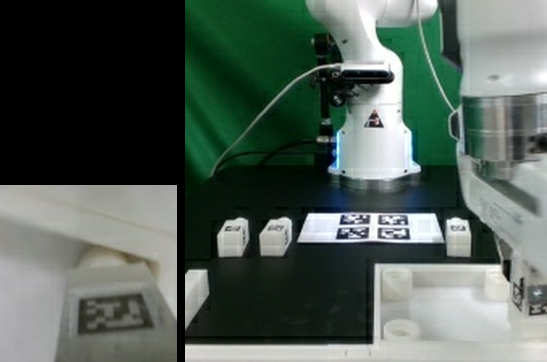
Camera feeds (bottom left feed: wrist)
In this image, the depth of the spot at [8, 290] is roughly 6 in.
Between the spot at [94, 239] and the spot at [0, 260], the nearer to the camera turns out to be the spot at [94, 239].
In this image, the depth of the spot at [73, 225] is roughly 5 in.
From the lens, the spot at [92, 252] is about 5 in away.
The depth offset of the spot at [13, 258] relative to the spot at [170, 267] is 1 in.
